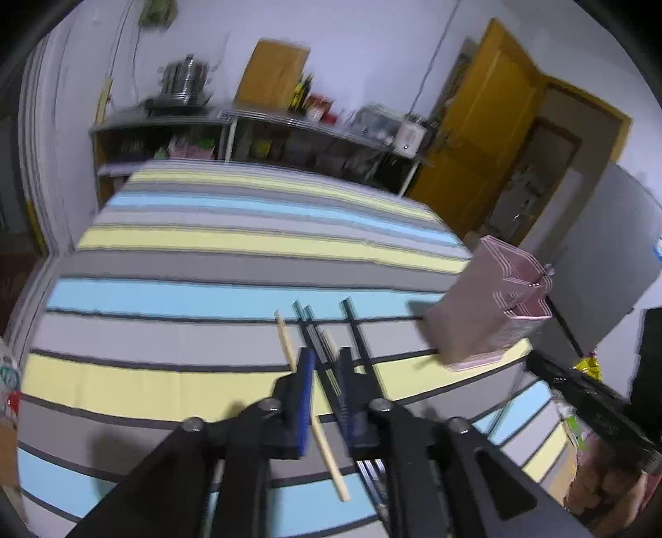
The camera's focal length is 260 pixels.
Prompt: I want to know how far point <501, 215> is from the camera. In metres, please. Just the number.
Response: 3.006

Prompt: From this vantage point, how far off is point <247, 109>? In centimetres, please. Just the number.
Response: 100.8

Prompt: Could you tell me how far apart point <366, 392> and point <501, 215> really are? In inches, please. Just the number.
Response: 158.9

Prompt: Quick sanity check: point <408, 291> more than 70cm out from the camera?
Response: No.

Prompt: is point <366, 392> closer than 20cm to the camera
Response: Yes.

